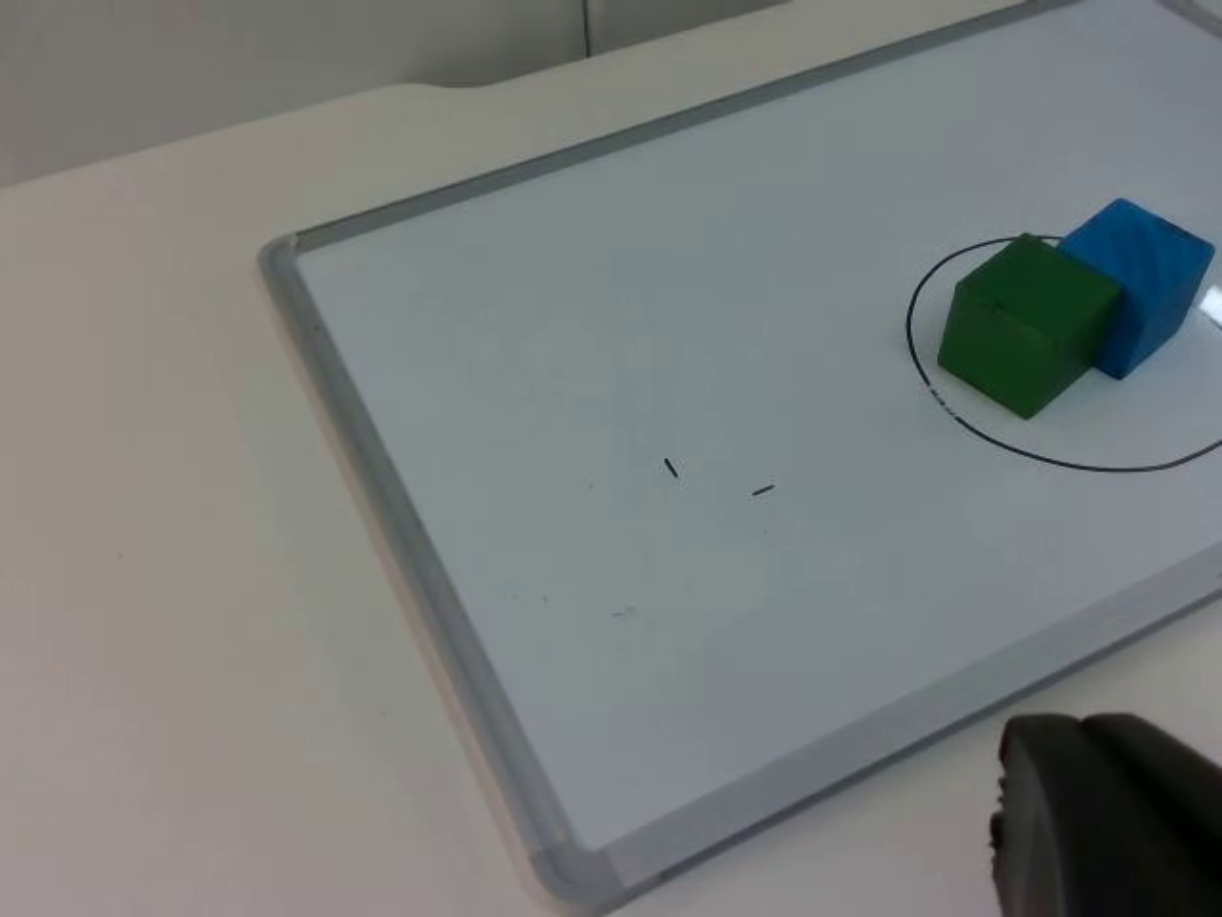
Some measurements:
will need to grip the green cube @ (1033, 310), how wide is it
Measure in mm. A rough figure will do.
71 mm
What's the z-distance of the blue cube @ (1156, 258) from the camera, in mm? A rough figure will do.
502 mm
